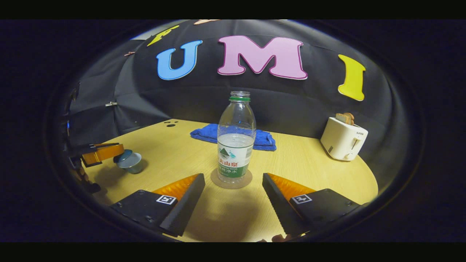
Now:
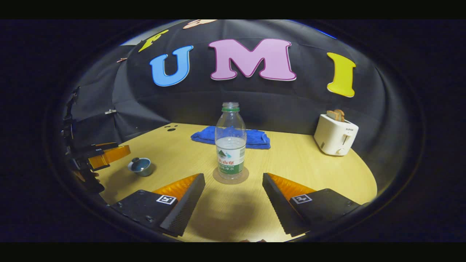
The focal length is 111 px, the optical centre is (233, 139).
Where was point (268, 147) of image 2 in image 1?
[273, 148]
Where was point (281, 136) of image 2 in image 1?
[287, 138]
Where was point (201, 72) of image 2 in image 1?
[208, 66]
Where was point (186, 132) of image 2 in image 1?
[186, 128]
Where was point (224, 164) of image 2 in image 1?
[226, 165]
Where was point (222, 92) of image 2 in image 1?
[229, 88]
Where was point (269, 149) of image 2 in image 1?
[274, 151]
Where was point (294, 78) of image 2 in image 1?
[305, 77]
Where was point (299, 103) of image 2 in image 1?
[308, 105]
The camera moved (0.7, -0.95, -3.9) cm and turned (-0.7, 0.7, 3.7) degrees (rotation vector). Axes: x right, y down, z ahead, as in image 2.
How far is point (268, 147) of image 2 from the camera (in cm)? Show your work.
In image 1: (273, 148)
Lens distortion: small
Without the rotation = (273, 148) rotated by (0.7, -0.7, -3.7) degrees = (272, 144)
Shift in x = 272 - 268 = 4 px, too small to triangulate
Depth ≈ 40.4 cm
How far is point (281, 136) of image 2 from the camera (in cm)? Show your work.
In image 1: (287, 138)
Lens distortion: too large to triangulate
Depth ≈ 51.5 cm
